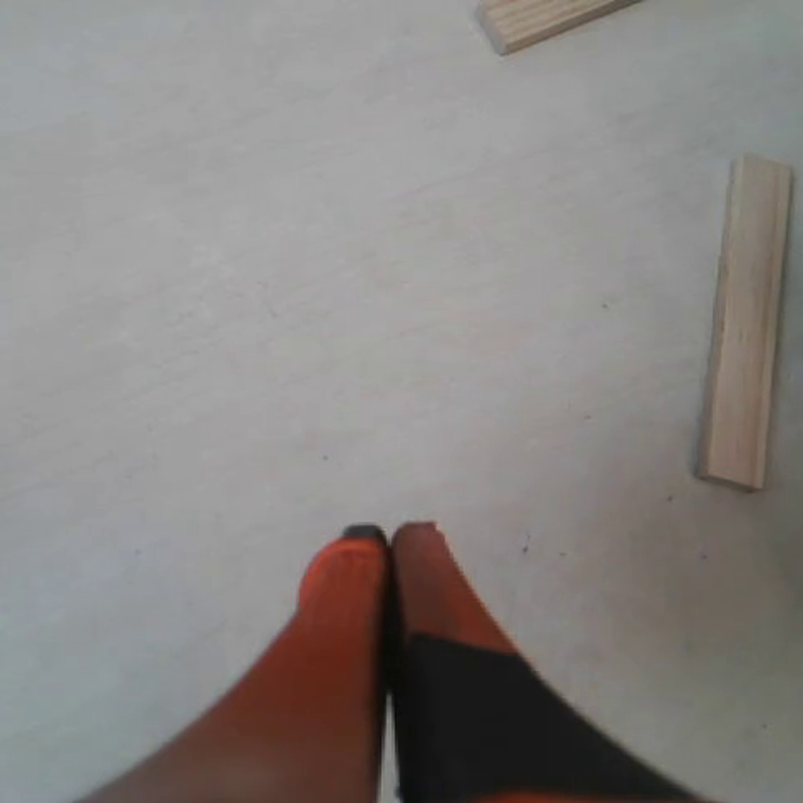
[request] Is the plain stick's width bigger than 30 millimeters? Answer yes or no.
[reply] No.
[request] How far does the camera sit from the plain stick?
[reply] About 245 millimeters.
